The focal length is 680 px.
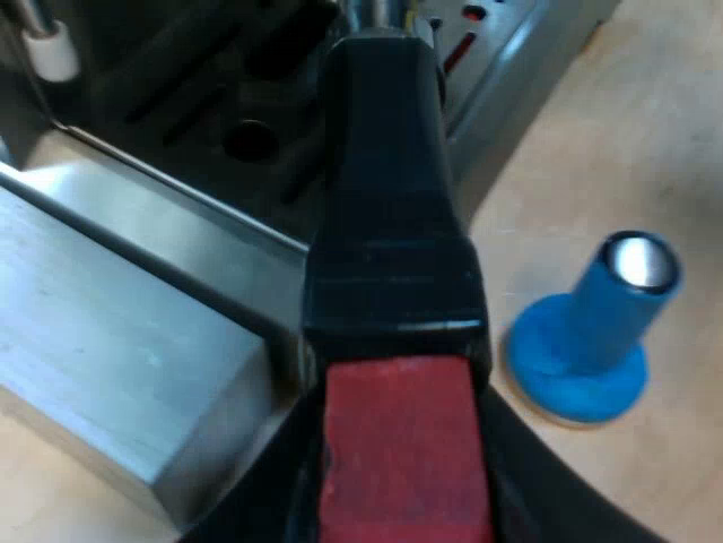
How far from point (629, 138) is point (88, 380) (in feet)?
0.87

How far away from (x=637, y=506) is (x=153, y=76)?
224 millimetres

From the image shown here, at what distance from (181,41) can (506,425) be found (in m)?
0.22

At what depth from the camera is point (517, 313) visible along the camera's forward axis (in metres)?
0.27

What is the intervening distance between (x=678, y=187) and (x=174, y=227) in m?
0.23

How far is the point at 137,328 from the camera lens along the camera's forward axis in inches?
7.79

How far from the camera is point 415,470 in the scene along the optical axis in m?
0.08

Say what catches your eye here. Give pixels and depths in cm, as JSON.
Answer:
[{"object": "steel block", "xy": [102, 373], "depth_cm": 19.0}, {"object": "blue tamper", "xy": [593, 334], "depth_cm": 21.7}]

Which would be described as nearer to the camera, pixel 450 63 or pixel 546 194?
pixel 450 63

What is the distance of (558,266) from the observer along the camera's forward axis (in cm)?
28.5

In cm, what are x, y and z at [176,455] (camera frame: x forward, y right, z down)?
(18.0, -5.0, 4.4)

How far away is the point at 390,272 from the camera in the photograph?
0.311 ft

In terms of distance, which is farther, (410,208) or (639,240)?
(639,240)

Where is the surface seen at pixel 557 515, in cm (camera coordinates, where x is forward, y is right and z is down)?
(7.7, 2.1, 2.5)

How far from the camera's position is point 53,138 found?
231 mm

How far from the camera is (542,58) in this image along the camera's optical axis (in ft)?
0.91

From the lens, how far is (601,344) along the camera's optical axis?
22.0cm

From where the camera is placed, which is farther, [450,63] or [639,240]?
[450,63]
